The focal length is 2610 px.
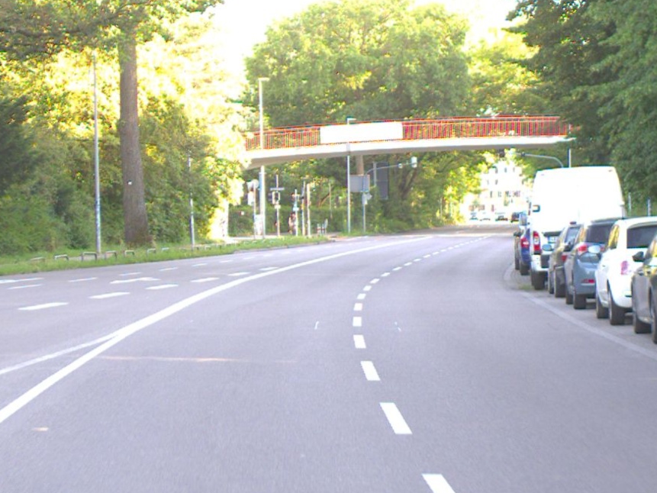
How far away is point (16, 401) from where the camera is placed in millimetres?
21997

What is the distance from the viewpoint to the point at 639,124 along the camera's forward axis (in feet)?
216

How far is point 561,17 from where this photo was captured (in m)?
72.2

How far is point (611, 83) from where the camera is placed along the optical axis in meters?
71.8
